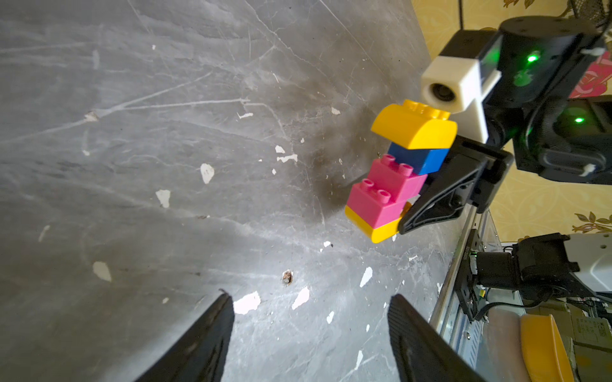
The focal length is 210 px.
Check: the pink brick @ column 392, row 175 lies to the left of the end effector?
no
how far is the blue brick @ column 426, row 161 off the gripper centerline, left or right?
right 0.086 metres
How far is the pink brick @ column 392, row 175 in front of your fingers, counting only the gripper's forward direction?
0.085 metres
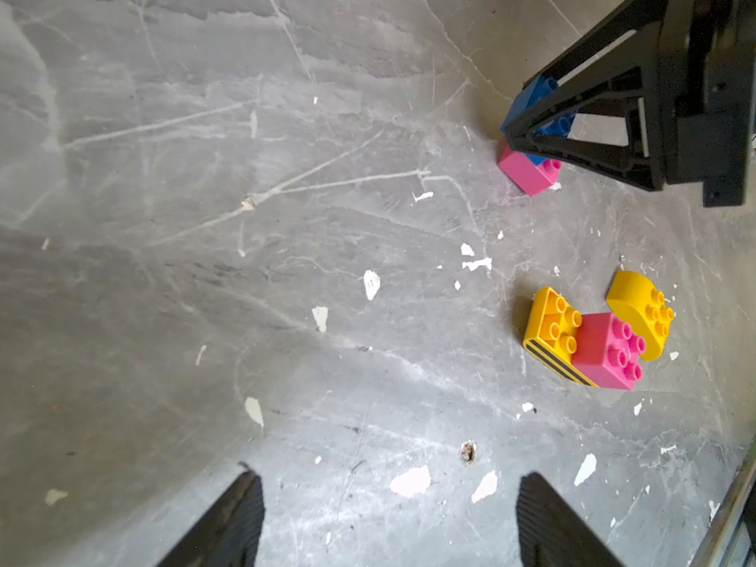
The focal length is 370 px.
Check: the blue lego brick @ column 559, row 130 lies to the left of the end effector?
no
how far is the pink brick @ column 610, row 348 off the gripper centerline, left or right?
right 0.125 metres
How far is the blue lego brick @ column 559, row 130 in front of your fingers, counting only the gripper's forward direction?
0.148 metres
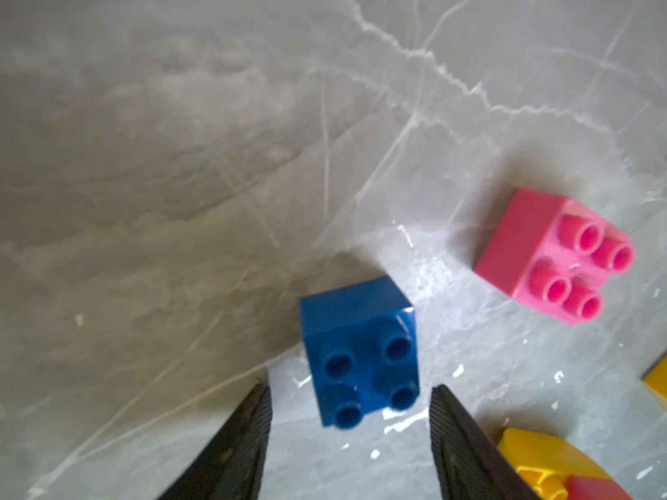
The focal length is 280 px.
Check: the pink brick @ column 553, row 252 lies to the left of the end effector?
no
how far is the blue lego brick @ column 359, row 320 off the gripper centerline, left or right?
right 0.003 metres
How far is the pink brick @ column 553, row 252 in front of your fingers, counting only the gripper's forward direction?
0.012 metres
